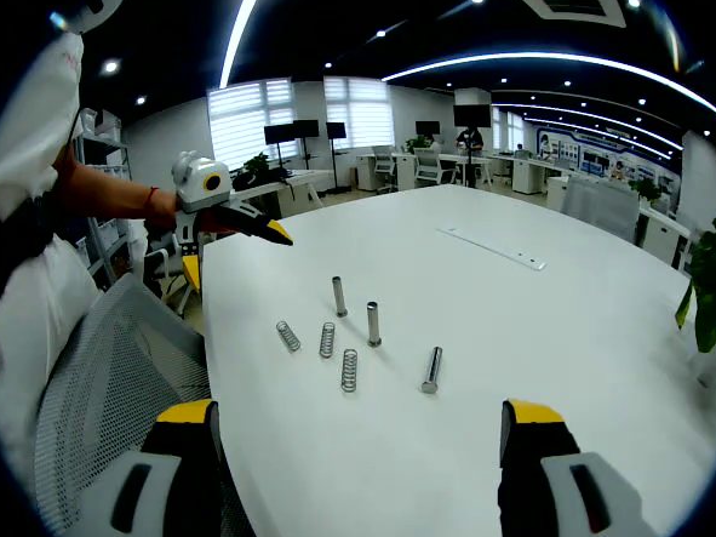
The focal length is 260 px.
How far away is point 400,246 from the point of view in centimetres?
57.0

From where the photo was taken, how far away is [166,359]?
26.1cm

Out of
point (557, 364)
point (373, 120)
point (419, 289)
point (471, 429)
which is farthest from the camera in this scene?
point (373, 120)

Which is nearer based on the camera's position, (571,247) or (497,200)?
(571,247)

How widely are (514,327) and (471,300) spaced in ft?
0.28

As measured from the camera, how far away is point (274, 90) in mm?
3766

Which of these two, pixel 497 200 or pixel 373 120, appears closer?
pixel 497 200

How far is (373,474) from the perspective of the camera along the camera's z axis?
0.16m

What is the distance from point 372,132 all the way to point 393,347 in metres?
5.68

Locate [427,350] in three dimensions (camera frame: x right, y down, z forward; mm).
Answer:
(83, 99, 288)

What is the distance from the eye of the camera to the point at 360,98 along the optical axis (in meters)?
4.63

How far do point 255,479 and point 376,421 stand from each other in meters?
0.13

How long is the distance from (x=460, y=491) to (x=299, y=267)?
1.565 ft

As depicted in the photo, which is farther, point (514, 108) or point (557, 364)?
point (514, 108)

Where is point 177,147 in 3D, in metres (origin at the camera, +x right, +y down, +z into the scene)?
(-3.128, -2.175, 3.254)

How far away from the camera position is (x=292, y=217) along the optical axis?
35.06 inches

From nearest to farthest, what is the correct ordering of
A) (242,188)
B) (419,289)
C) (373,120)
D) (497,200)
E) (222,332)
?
(222,332) → (419,289) → (497,200) → (242,188) → (373,120)

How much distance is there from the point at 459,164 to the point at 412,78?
9.471 ft

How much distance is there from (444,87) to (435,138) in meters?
1.46

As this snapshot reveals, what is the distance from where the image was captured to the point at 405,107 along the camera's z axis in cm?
515.4

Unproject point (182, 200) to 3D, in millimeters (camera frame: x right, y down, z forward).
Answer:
(-237, -96, 278)

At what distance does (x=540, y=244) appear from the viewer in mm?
531

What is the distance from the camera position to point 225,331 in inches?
13.82
